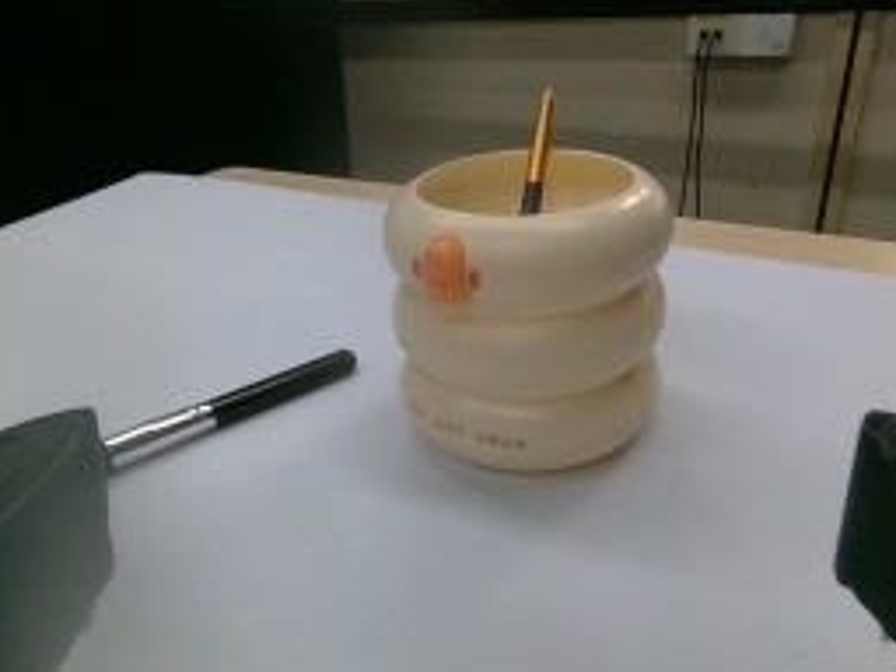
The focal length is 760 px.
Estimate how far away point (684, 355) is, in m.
0.348
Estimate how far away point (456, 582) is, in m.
0.243
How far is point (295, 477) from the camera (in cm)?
29.9
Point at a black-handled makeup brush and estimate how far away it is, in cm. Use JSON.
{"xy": [229, 404], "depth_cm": 33.3}
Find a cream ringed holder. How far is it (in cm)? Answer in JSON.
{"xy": [530, 309], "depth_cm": 24.5}
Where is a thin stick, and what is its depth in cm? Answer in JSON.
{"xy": [537, 148], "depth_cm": 30.0}
